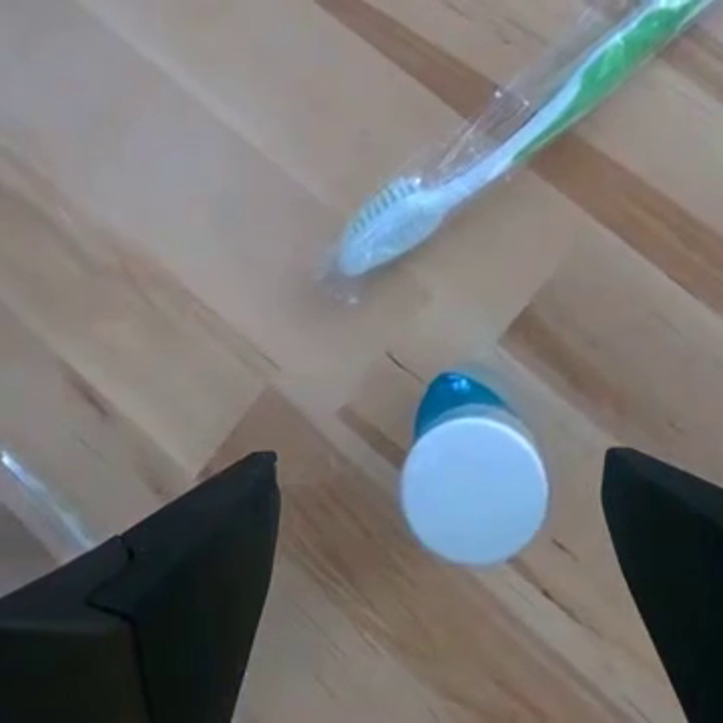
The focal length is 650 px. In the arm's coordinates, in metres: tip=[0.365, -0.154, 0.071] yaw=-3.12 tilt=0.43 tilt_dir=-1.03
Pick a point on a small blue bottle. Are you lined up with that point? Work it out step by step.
Small blue bottle: pixel (472, 478)
Going straight down, the gripper lands at: (453, 472)
Error right in the picture ≈ 0.004 m
Error up in the picture ≈ 0.001 m
Picture right, in the arm's axes = (cos(yaw), sin(yaw)) = (cos(-3.12), sin(-3.12)) = (-1.000, -0.022)
Picture up, in the arm's axes = (-sin(yaw), cos(yaw)) = (0.022, -1.000)
Move = error right × picture right + error up × picture up = 0.004 × (-1.000, -0.022) + 0.001 × (0.022, -1.000) = (-0.004, -0.001) m
New position = tip + move = (0.365, -0.154) + (-0.004, -0.001) = (0.361, -0.155) m
Distance to move = √((-0.004)² + (-0.001)²) = 0.004 m
Lined up (within 0.02 m)? 0.004 < 0.02, so yes
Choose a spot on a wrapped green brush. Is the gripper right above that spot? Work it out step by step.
Wrapped green brush: pixel (523, 137)
Going straight down, the gripper lands at: (453, 472)
Error right in the picture ≈ 0.009 m
Error up in the picture ≈ 0.078 m
Picture right, in the arm's axes = (cos(yaw), sin(yaw)) = (cos(-3.12), sin(-3.12)) = (-1.000, -0.022)
Picture up, in the arm's axes = (-sin(yaw), cos(yaw)) = (0.022, -1.000)
Move = error right × picture right + error up × picture up = 0.009 × (-1.000, -0.022) + 0.078 × (0.022, -1.000) = (-0.007, -0.078) m
New position = tip + move = (0.365, -0.154) + (-0.007, -0.078) = (0.358, -0.232) m
Distance to move = √((-0.007)² + (-0.078)²) = 0.078 m
Lined up (within 0.02 m)? 0.078 ≥ 0.02, so no
